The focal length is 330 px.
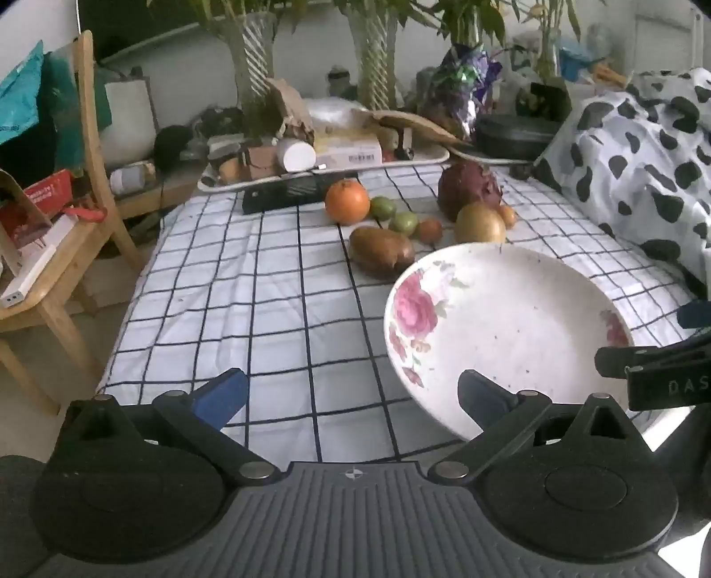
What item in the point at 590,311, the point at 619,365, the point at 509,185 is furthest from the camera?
the point at 509,185

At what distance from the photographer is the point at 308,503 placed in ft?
0.168

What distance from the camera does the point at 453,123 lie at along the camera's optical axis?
51.4 cm

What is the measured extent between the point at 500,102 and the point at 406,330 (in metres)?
0.710

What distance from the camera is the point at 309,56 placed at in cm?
85.5

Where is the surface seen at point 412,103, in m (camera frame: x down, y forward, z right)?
(-0.543, 0.813, 0.167)

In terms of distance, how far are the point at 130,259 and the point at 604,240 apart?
1070 mm

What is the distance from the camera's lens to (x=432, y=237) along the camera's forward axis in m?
0.334

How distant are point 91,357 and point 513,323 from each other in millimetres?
750

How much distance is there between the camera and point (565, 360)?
21.4cm

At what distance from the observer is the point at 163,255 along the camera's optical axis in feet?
1.170

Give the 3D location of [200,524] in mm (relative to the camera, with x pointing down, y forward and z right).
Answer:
(39, 42, -26)

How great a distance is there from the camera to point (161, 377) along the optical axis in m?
0.226

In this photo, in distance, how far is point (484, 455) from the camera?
64 millimetres

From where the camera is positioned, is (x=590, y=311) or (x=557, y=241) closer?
(x=590, y=311)

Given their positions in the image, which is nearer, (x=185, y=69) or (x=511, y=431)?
(x=511, y=431)

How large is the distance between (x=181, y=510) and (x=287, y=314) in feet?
0.769

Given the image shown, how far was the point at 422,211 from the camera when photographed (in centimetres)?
39.5

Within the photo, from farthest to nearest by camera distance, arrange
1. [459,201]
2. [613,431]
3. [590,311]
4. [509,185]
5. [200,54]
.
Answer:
[200,54], [509,185], [459,201], [590,311], [613,431]

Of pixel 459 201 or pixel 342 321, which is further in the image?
pixel 459 201

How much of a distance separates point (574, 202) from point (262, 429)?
0.501 metres

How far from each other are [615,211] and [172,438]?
53.6 cm

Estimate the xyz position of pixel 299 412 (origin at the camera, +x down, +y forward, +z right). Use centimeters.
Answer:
(7.7, 20.7, -3.6)
